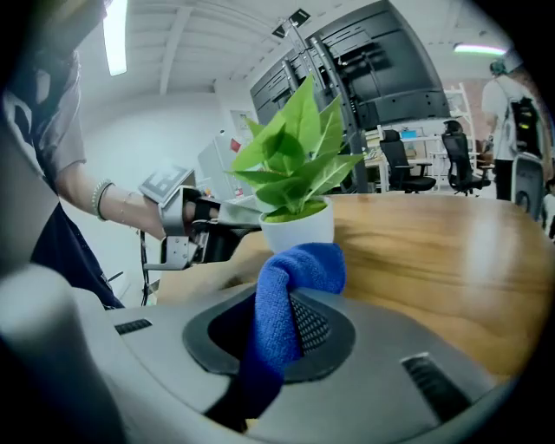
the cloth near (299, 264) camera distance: 10.2 centimetres
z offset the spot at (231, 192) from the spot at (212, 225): 131.4 centimetres
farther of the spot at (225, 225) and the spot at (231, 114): the spot at (231, 114)
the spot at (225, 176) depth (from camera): 143.1 centimetres
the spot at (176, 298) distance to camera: 18.5 centimetres
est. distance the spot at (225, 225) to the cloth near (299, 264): 11.5 centimetres
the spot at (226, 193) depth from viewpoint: 154.2 centimetres
